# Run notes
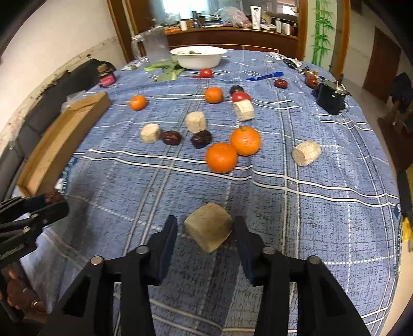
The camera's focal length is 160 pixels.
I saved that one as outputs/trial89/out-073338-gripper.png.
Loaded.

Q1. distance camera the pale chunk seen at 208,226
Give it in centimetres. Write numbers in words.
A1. Eleven centimetres.

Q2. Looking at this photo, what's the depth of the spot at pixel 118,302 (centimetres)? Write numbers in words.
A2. Ten centimetres.

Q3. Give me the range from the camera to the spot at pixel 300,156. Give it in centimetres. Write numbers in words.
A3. Fifteen centimetres.

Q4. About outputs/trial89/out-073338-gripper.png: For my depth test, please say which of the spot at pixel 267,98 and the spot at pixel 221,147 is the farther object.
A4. The spot at pixel 267,98.

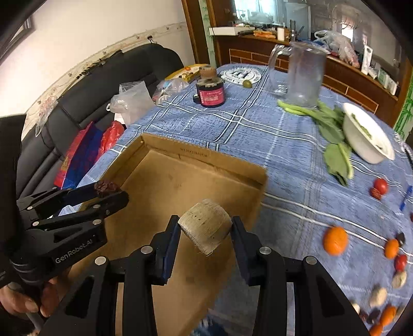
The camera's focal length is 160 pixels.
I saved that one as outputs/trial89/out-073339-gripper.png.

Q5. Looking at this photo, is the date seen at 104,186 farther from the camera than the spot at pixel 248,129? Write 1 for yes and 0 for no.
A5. 0

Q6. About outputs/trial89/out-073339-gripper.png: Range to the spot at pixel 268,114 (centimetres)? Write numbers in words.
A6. Twenty-seven centimetres.

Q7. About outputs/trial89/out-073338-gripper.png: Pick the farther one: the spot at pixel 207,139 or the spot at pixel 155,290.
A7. The spot at pixel 207,139.

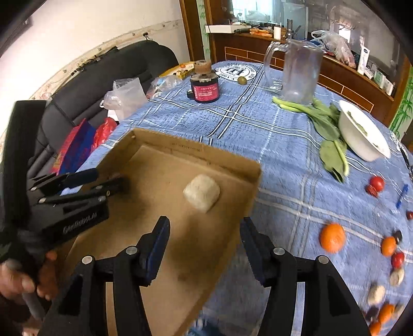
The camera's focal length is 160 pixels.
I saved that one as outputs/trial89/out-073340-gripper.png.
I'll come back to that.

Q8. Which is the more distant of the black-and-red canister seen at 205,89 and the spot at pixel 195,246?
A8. The black-and-red canister seen at 205,89.

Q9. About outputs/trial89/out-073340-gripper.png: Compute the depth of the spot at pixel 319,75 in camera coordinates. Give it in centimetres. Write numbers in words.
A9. Fifty centimetres.

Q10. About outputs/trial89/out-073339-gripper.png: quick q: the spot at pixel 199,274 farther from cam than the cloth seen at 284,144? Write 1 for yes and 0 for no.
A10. 0

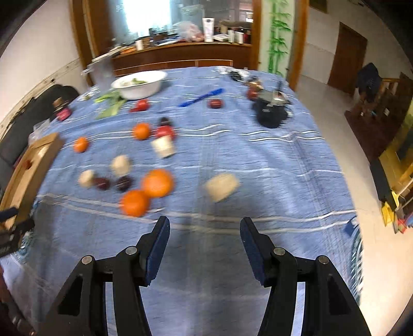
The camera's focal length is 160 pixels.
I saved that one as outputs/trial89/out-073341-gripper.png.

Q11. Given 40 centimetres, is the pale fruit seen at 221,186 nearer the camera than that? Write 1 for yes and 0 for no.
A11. 1

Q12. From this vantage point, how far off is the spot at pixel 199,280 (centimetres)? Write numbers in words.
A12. Thirteen centimetres.

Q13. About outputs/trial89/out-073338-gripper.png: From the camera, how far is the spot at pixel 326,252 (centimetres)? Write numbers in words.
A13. Eleven centimetres.

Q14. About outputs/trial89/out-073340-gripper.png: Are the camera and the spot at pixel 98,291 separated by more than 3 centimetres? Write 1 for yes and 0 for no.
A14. 1

